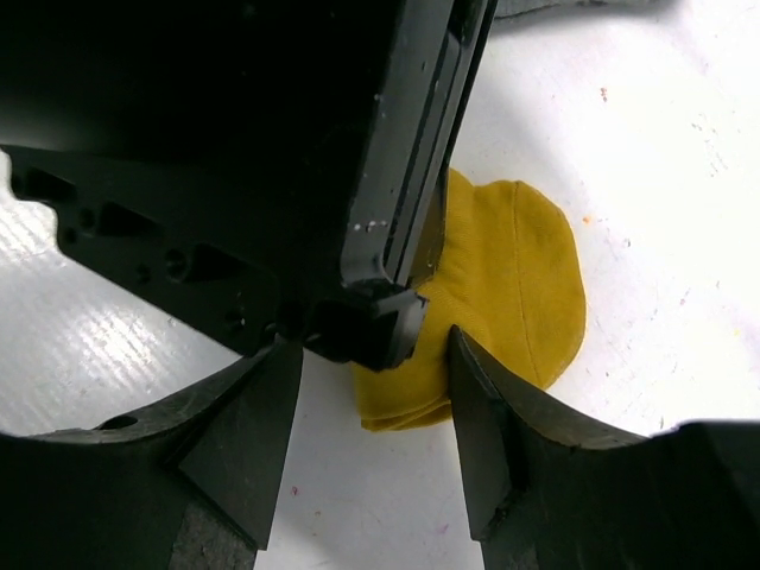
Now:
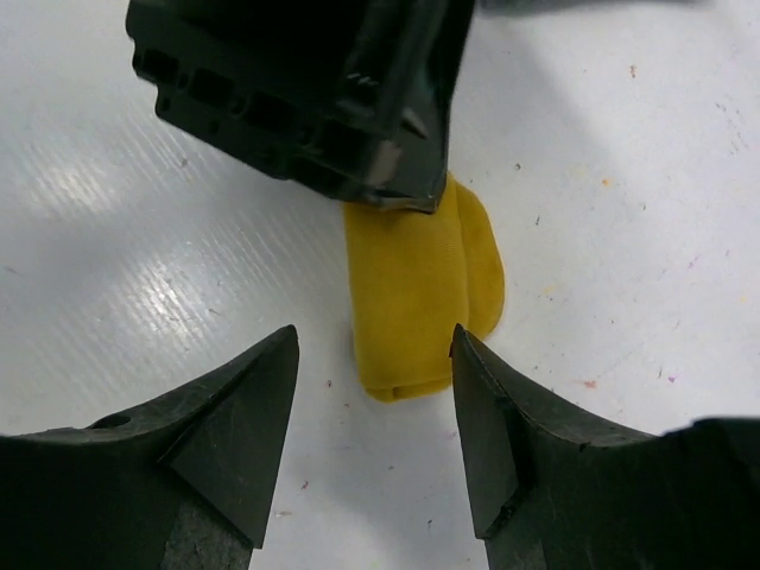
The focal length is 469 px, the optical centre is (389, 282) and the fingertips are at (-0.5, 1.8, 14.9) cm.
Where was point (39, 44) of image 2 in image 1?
out of view
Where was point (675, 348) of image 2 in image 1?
[675, 394]
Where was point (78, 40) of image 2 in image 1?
out of view
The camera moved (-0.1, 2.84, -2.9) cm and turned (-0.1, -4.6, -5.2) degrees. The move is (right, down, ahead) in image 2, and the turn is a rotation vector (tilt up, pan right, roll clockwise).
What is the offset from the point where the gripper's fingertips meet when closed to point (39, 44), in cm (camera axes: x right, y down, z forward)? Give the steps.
Same point in image 1: out of view, so can't triangulate
Estimated depth ≈ 18.4 cm
Right of the camera ≈ -13.9 cm
Down from the camera ≈ -9.5 cm
Offset = (right, down, depth) − fingertips = (-13.9, -9.5, 18.4) − (-0.5, 1.8, 14.9) = (-13.4, -11.3, 3.5) cm
Would closing now pinch that exact spot? no
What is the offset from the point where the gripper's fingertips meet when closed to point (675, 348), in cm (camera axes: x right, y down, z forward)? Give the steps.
Same point in image 1: (675, 394)
Lens distortion: small
With the camera's turn undone = (675, 394) rotated by (0.1, 4.6, 5.2) degrees = (717, 428)
Disparity in y = 428 − 348 = 80 px
Pixels from centre = 428 − 282 = 146 px
Depth = (focal length × move down − pixels from centre × move ahead) / disparity = (469 × 2.84 − 146 × (-2.9)) / 80 = (1331.96 − (-423.4)) / 80 = 1755.36 / 80 = 21.9 cm
Right of the camera = (x − centre x) × depth / focal length = (675 − 389) × 21.9 / 469 = 13.4 cm
Down from the camera = (y − centre y) × depth / focal length = (348 − 282) × 21.9 / 469 = 3.1 cm
Offset = (right, down, depth) − fingertips = (13.4, 3.1, 21.9) − (-0.5, 1.8, 14.9) = (13.9, 1.3, 7.0) cm
Would closing now pinch that exact spot? no
